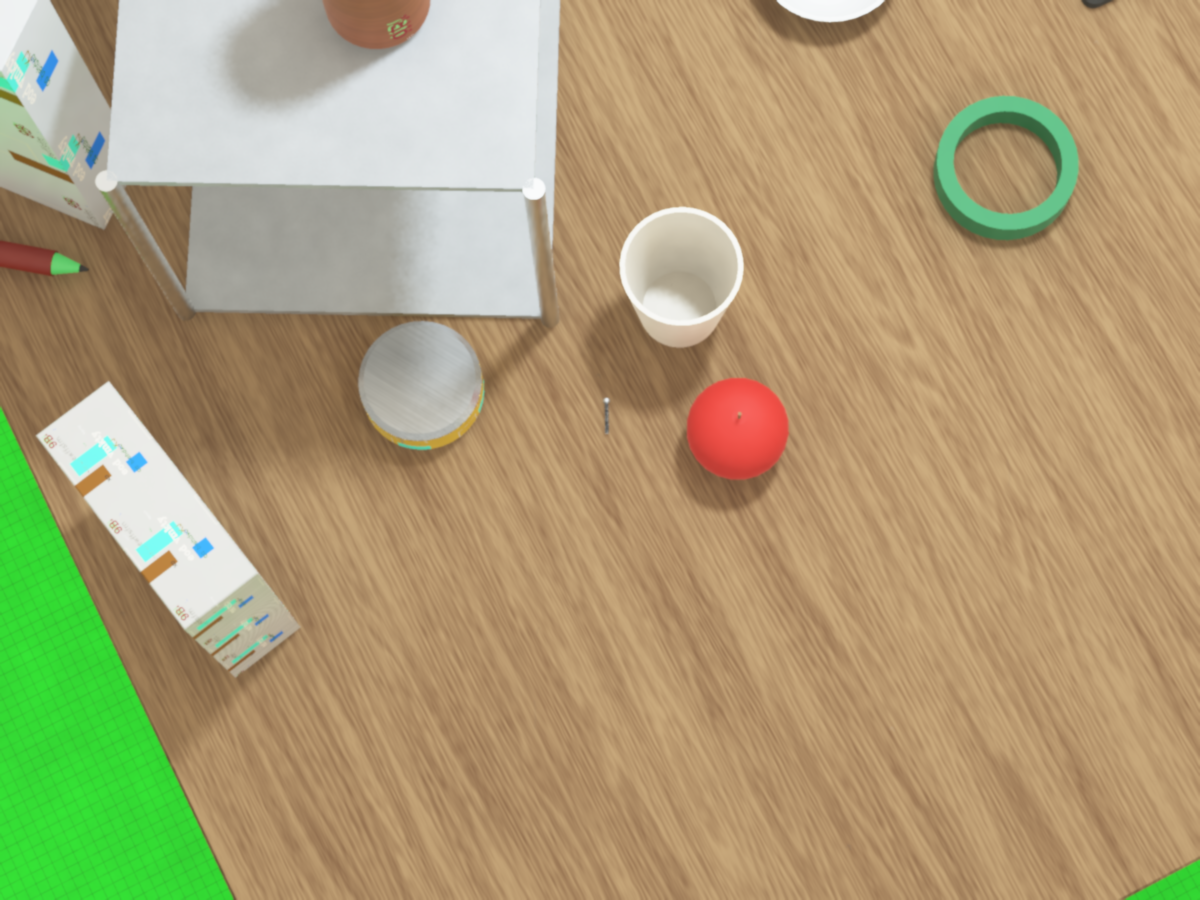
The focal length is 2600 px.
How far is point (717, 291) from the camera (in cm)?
181.2
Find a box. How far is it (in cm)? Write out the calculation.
Pixel: (167, 530)
Edge pixels: (131, 559), (203, 504)
Apparent span = sqrt((203 - 131)**2 + (559 - 504)**2) = 91 px
Real span ~ 5.5 cm
Depth = focal length * real span / apparent span = 2600 * 5.5 / 91 = 157.1 cm
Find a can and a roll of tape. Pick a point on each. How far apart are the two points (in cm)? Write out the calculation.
Can: at (421, 385), depth ~ 178.1 cm
Roll of tape: at (1023, 118), depth ~ 183.8 cm
Difference in the image plane ~ 46.3 cm
Depth difference = 183.8 - 178.1 = 5.7 cm
Straight-line distance = sqrt(difference in the image plane**2 + depth difference**2) = sqrt(46.3**2 + 5.7**2) = 46.6 cm
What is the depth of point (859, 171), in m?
1.848
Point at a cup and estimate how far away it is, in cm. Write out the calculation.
Pixel: (681, 274)
Edge pixels: (655, 213), (713, 329)
Apparent span = sqrt((713 - 655)**2 + (329 - 213)**2) = 130 px
Real span ~ 8.7 cm
Depth = focal length * real span / apparent span = 2600 * 8.7 / 130 = 174.0 cm
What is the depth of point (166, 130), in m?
1.567
